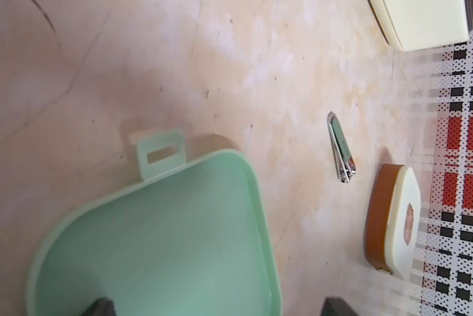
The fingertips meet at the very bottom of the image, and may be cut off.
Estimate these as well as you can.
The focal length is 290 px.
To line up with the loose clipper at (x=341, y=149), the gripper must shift right.
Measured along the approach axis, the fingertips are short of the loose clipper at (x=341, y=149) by 15.3 cm.
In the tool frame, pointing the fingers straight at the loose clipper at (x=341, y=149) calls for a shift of 10.6 cm to the right and 2.0 cm down.
